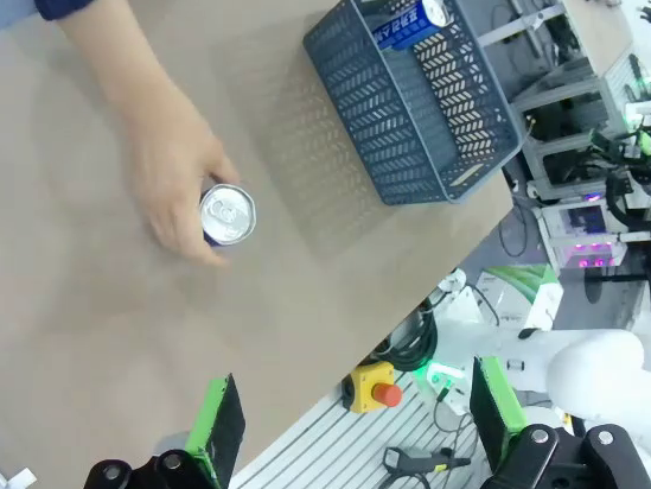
What is the direct line distance between the point at <82, 100> and the point at <122, 199>?
A: 5.8 centimetres
B: 11.5 centimetres
-> B
Next, the distance between the point at <125, 153> and the point at <350, 437>.
A: 29.4 centimetres
B: 54.1 centimetres
C: 99.4 centimetres
-> B
Q: distance between the point at <138, 65> and the point at <259, 184>?
A: 18.8 centimetres
B: 9.4 centimetres
-> A
